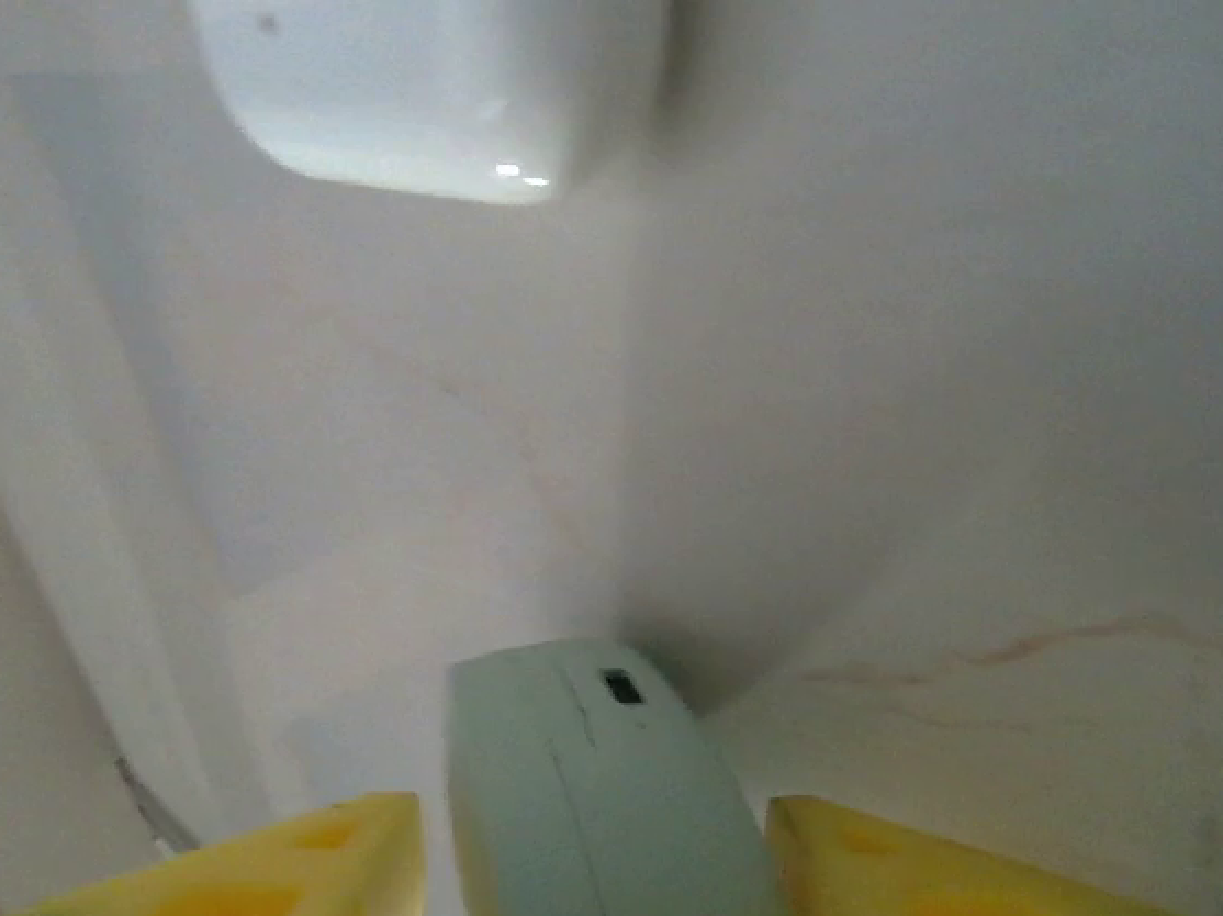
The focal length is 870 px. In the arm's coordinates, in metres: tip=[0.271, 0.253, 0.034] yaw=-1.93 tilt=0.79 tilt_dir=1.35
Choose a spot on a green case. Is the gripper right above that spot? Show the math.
Green case: pixel (620, 881)
Going straight down, the gripper lands at: (719, 733)
Offset right in the picture ≈ 0.012 m (measured in the arm's xy plane; from this camera angle, the point appears left of the landing spot)
Offset up in the picture ≈ 0.014 m (measured in the arm's xy plane; from this camera angle, the point appears below the landing spot)
Picture right, in the arm's axes = (cos(yaw), sin(yaw)) = (cos(-1.93), sin(-1.93)) = (-0.352, -0.936)
Picture up, in the arm's axes = (-sin(yaw), cos(yaw)) = (0.936, -0.352)
Move = offset right · picture right + offset up · picture up = 0.012 · (-0.352, -0.936) + 0.014 · (0.936, -0.352) = (0.009, -0.016) m
New position = tip + move = (0.271, 0.253) + (0.009, -0.016) = (0.280, 0.237) m
Distance to move = √(0.009² + (-0.016)²) = 0.018 m
Lined up (within 0.02 m)? 0.018 < 0.02, so yes
